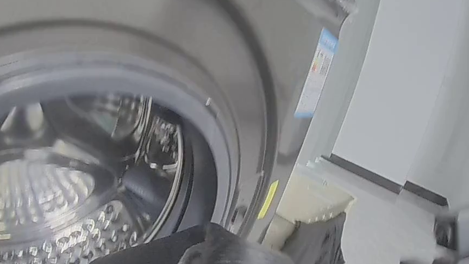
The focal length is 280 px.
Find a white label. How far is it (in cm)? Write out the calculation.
Position in the image: (326, 47)
Endpoints: (304, 117), (331, 34)
Size in pixels = √((331 - 304)² + (117 - 34)²) = 87 px
True size ≈ 11.6 cm
Depth = focal length × true size / size in pixels = 280 × 11.6 / 87 = 37.3 cm
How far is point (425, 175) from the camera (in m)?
2.051
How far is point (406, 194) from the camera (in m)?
2.138
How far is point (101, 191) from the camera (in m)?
0.553
